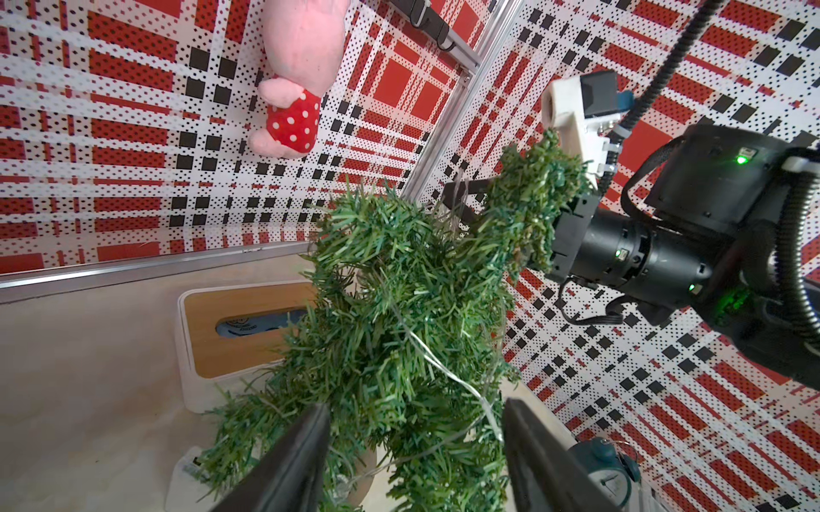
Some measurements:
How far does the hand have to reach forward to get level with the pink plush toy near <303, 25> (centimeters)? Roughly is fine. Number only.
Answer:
31
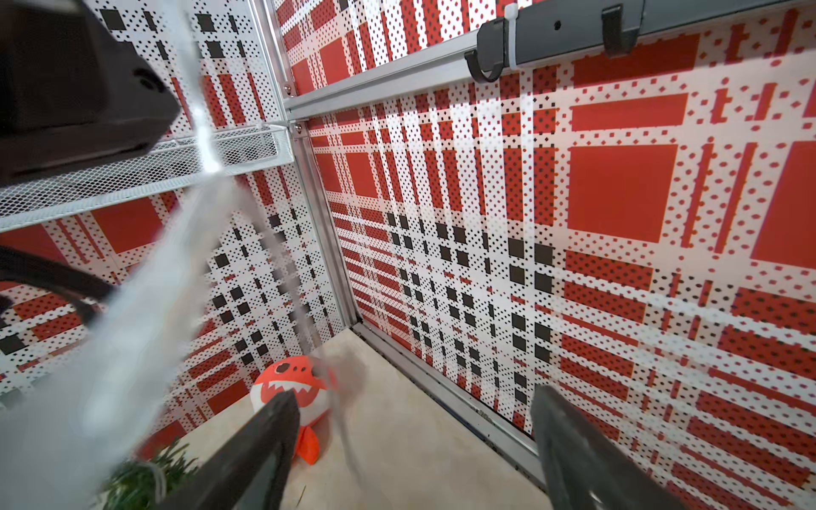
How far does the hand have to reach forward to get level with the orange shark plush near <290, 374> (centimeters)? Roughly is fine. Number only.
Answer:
26
